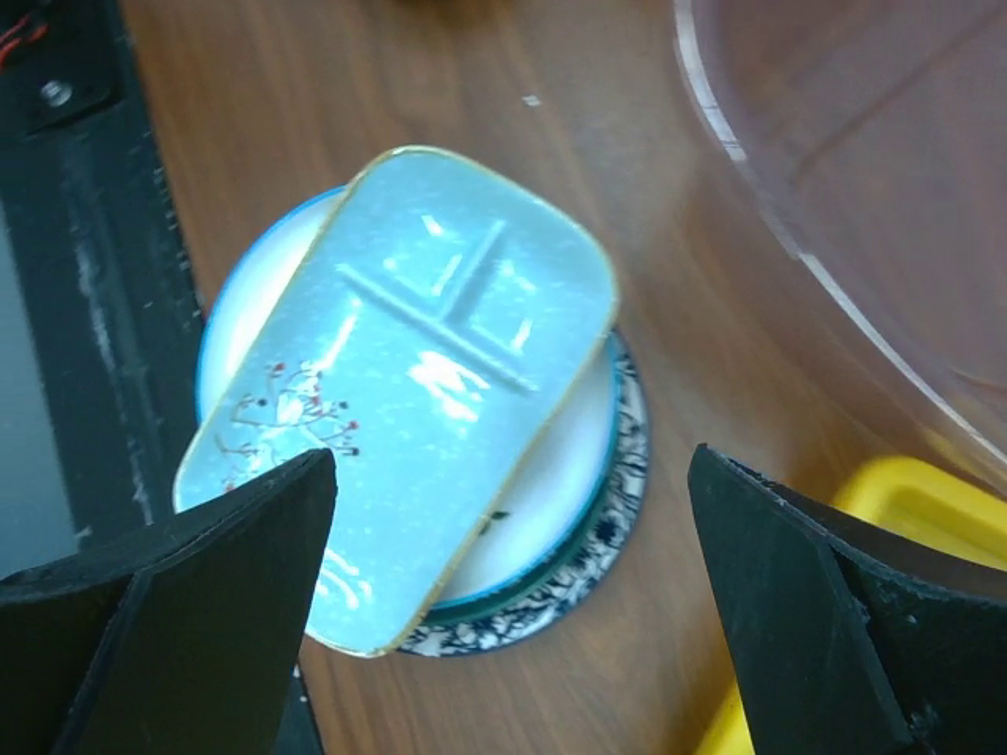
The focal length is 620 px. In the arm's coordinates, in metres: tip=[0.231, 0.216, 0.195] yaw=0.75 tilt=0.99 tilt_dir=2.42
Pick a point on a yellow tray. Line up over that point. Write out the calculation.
Yellow tray: pixel (900, 494)
Going straight down, the gripper lands at: (556, 456)
Error right in the image ≈ 0.145 m
Error up in the image ≈ -0.016 m
Image right, in the arm's axes = (cos(yaw), sin(yaw)) = (cos(0.75), sin(0.75)) = (0.732, 0.682)
Image up, in the arm's axes = (-sin(yaw), cos(yaw)) = (-0.682, 0.732)
Move = error right × image right + error up × image up = 0.145 × (0.732, 0.682) + (-0.016) × (-0.682, 0.732) = (0.117, 0.087) m
Target = tip + move = (0.231, 0.216) + (0.117, 0.087) = (0.348, 0.303) m
Length of the move = √(0.117² + 0.087²) = 0.146 m
Lined up already (within 0.02 m)? 0.146 ≥ 0.02, so no
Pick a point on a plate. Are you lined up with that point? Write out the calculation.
Plate: pixel (449, 305)
Going straight down, the gripper lands at: (556, 456)
Error right in the image ≈ -0.049 m
Error up in the image ≈ 0.069 m
Image right, in the arm's axes = (cos(yaw), sin(yaw)) = (cos(0.75), sin(0.75)) = (0.732, 0.682)
Image up, in the arm's axes = (-sin(yaw), cos(yaw)) = (-0.682, 0.732)
Move = error right × image right + error up × image up = -0.049 × (0.732, 0.682) + 0.069 × (-0.682, 0.732) = (-0.083, 0.017) m
Target = tip + move = (0.231, 0.216) + (-0.083, 0.017) = (0.148, 0.233) m
Length of the move = √((-0.083)² + 0.017²) = 0.085 m
Lined up (within 0.02 m)? 0.085 ≥ 0.02, so no
